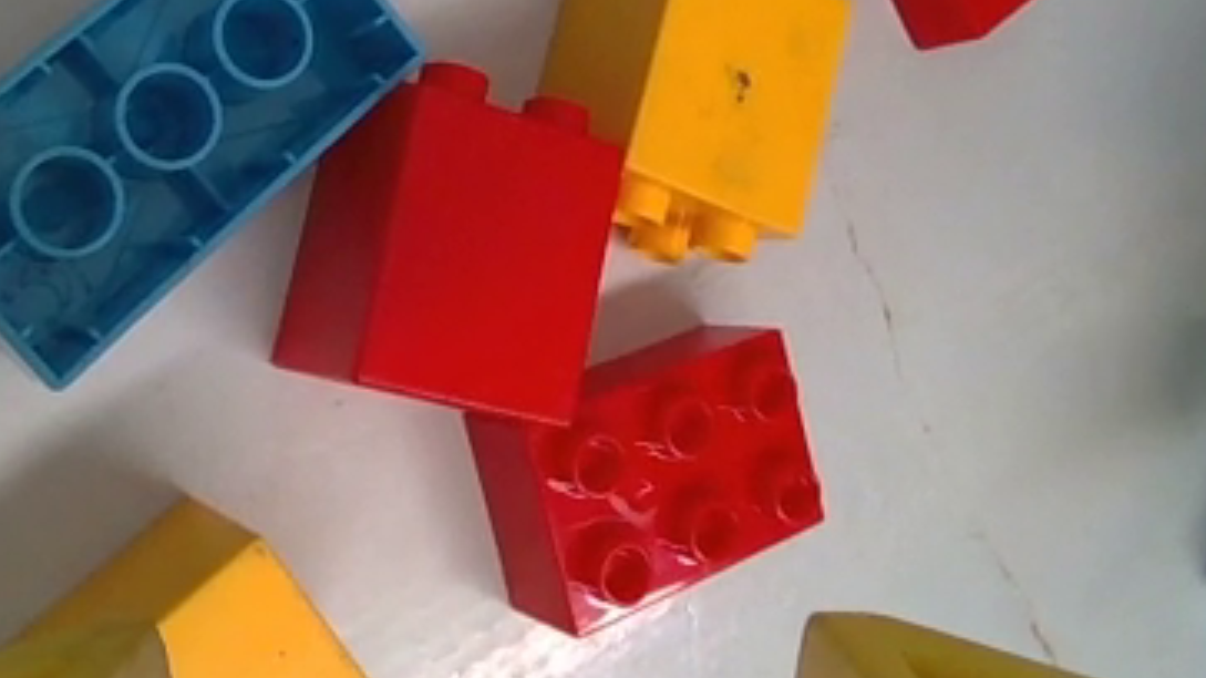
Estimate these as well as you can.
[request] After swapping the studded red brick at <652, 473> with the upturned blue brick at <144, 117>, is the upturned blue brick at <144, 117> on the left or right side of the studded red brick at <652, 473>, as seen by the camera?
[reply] right
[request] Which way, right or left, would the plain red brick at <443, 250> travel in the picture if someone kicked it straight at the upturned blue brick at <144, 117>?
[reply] left
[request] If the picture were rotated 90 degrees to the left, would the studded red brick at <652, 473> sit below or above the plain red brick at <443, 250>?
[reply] above
